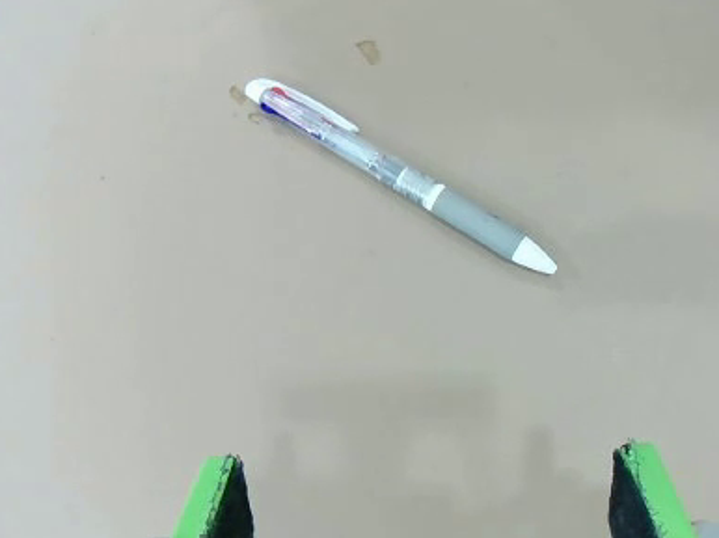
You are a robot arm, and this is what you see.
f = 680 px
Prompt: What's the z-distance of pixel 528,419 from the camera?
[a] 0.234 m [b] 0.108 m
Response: a

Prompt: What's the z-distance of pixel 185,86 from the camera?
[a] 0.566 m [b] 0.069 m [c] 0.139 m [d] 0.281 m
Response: d

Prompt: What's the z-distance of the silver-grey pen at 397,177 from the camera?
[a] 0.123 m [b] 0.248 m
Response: b

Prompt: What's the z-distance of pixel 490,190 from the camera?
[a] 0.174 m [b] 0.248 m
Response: b

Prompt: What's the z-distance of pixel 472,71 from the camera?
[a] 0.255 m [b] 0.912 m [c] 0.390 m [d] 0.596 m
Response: a

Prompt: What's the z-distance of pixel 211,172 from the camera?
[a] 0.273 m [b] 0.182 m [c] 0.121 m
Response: a

